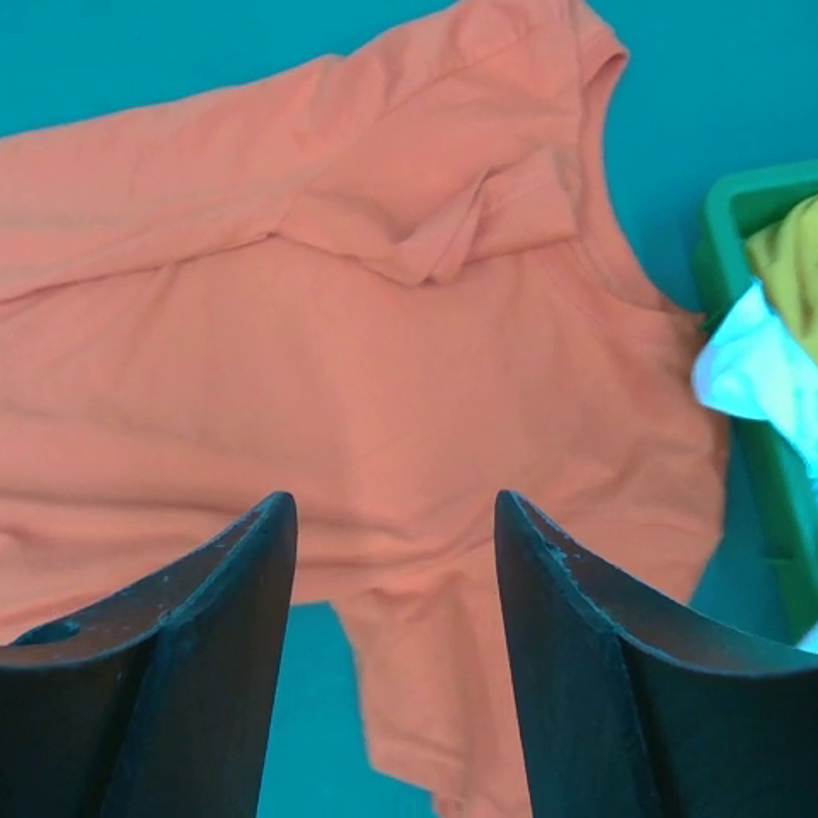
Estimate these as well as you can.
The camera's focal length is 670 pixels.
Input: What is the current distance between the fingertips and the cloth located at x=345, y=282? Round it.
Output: Around 0.25 meters, I'd say.
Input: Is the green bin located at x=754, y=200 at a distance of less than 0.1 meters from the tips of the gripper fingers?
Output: no
